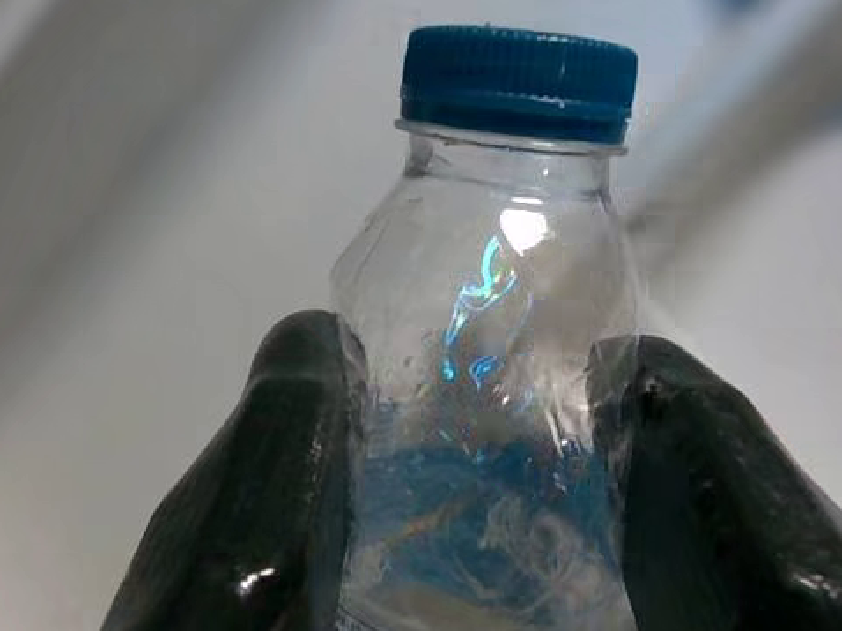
**How far away from the viewer does the blue cap sit? No need to be exact. Write numbers in words.**
Seventy-six millimetres.

**I'm about to grab the blue cap. How wide is it? No need to be exact. Write numbers in words.**
Eleven millimetres.

**Need the blue cap's length. No need to be exact. Write numbers in words.**
Twenty-eight millimetres.

